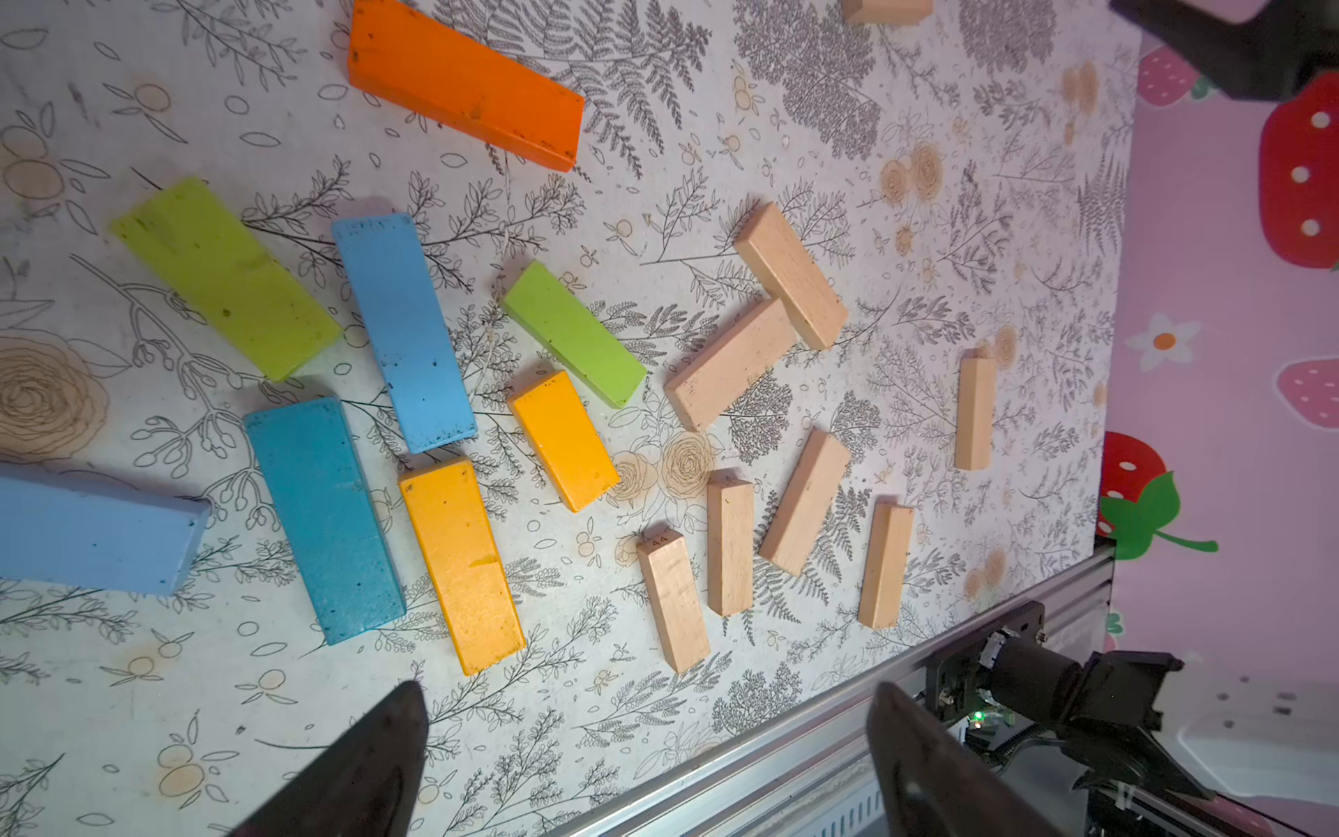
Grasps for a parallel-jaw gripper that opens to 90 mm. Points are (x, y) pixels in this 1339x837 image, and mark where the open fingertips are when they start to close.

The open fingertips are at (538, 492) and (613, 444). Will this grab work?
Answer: Yes

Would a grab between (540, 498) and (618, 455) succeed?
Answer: Yes

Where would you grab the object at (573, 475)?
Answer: [[517, 368], [605, 501]]

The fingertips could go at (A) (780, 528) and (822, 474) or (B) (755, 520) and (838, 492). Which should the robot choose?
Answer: B

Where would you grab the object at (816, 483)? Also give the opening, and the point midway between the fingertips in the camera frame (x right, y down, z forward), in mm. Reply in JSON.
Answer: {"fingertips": [[759, 491], [838, 511]], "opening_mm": 78, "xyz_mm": [101, 43, 318]}

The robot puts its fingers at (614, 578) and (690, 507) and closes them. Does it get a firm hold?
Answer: Yes

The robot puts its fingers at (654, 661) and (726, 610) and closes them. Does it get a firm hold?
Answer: No

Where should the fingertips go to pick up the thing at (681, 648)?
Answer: [[635, 611], [700, 578]]

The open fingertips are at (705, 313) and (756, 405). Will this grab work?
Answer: Yes

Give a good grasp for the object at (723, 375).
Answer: [[709, 322], [748, 400]]

